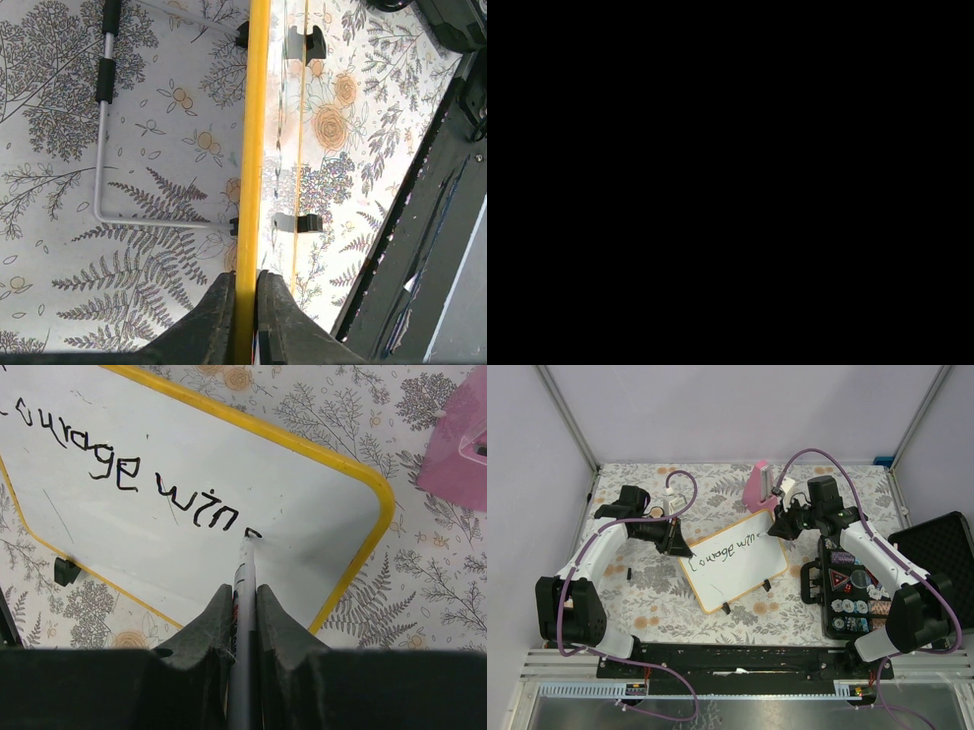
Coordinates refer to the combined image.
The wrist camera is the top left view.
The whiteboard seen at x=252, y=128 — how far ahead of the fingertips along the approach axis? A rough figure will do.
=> 2 centimeters.
